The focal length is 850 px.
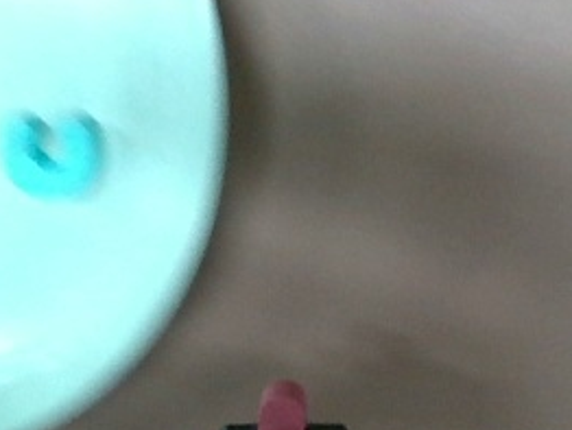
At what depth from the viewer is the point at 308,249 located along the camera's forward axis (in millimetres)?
219

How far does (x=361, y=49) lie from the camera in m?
0.202

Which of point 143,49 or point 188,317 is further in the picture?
point 188,317

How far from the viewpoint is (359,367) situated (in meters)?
0.225

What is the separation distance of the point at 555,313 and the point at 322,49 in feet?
0.289

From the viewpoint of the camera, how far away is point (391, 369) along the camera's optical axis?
0.732 ft

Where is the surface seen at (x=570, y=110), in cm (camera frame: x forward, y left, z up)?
(19.7, -6.8, 2.5)

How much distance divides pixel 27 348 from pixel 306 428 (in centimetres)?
9.7

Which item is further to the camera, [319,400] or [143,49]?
[319,400]

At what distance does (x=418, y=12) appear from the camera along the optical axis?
19.8 cm

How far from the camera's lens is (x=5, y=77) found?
0.216 metres

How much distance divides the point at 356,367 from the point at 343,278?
25mm

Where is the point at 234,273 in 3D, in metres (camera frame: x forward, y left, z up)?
(0.224, 0.013, -0.015)

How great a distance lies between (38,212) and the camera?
0.732 ft

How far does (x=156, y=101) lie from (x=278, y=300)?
61mm

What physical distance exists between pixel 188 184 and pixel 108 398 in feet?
0.258

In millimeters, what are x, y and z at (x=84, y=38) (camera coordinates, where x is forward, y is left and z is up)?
(208, 49, 44)

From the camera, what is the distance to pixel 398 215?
0.212 meters

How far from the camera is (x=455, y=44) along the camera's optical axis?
0.650 ft
